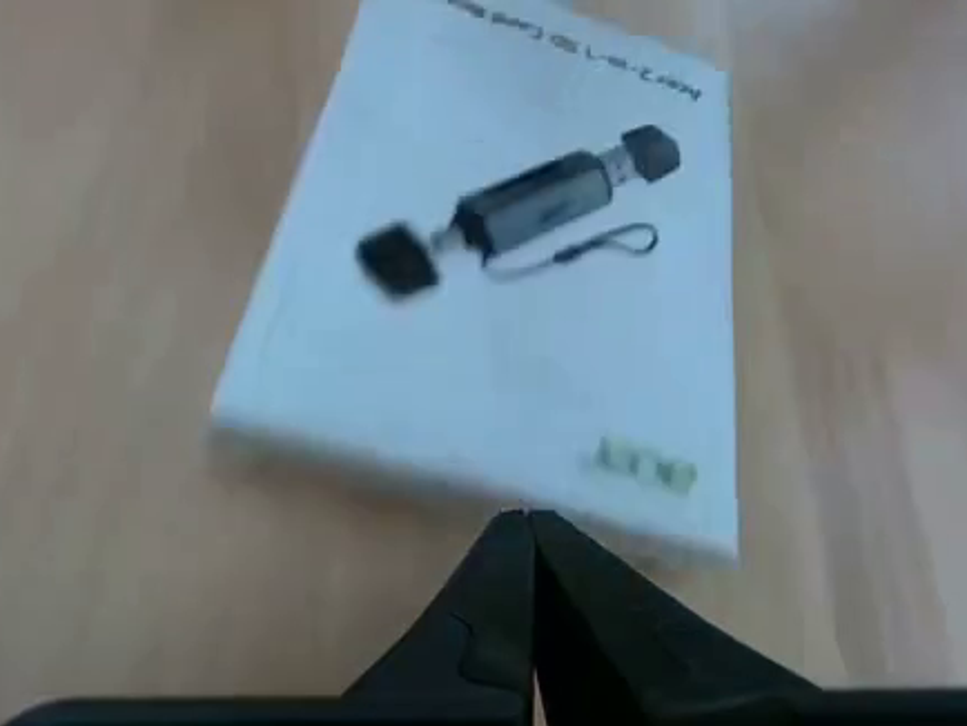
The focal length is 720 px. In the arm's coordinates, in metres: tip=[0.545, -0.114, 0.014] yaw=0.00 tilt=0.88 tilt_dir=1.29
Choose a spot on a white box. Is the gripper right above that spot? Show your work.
White box: at (533, 390)
Spot straight below the gripper: (493, 555)
Offset right in the picture ≈ 0.003 m
Offset up in the picture ≈ 0.024 m
Picture right, in the arm's axes = (cos(yaw), sin(yaw)) = (cos(0.00), sin(0.00)) = (1.000, 0.000)
Picture up, in the arm's axes = (-sin(yaw), cos(yaw)) = (0.000, 1.000)
Move = offset right · picture right + offset up · picture up = 0.003 · (1.000, 0.000) + 0.024 · (0.000, 1.000) = (0.003, 0.024) m
Goal = tip + move = (0.545, -0.114) + (0.003, 0.024) = (0.548, -0.090) m
Length of the move = √(0.003² + 0.024²) = 0.024 m
Lined up (within 0.02 m)? 0.024 ≥ 0.02, so no
